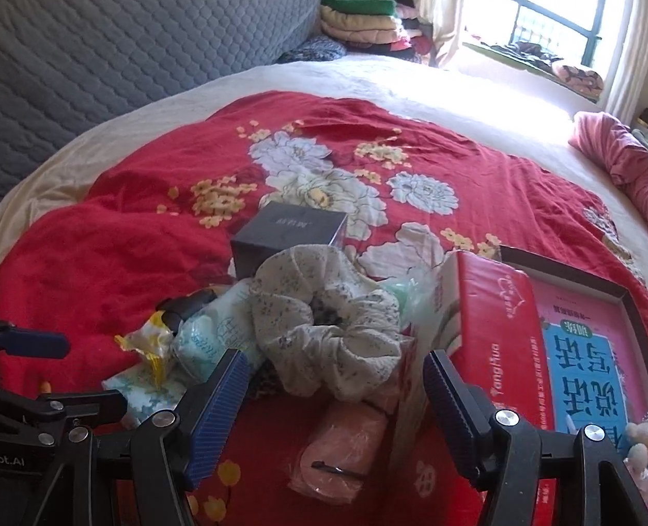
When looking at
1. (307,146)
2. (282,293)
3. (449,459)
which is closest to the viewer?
(449,459)

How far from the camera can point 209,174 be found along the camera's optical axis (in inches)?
15.95

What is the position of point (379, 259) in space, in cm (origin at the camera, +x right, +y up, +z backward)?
(5.4, 0.3, -31.0)

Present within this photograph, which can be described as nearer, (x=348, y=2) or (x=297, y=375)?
(x=297, y=375)

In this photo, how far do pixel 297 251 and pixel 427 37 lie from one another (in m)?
2.605

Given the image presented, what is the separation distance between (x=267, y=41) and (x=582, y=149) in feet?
4.189

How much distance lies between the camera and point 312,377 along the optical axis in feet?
0.589

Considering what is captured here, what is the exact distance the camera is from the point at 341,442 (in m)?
0.173

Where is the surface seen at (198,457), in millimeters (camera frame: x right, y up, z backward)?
(-34, -50, -68)

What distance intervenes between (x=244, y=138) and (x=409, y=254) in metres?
0.355

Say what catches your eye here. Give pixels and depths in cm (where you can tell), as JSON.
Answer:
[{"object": "dark tray", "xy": [624, 300]}, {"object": "pink pouch", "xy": [345, 449], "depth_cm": 16.9}, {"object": "red tissue box", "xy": [490, 382]}, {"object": "dark box", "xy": [288, 238]}, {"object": "small plush toy", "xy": [647, 449]}, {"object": "grey quilted headboard", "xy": [87, 36]}]

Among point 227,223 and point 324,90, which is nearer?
point 227,223

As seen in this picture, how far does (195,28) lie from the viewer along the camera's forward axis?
71.7 cm

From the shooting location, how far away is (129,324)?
0.784 feet

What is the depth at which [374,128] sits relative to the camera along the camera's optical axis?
547mm

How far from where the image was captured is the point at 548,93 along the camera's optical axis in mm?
1998

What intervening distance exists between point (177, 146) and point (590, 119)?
1230mm

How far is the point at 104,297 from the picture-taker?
0.253 m
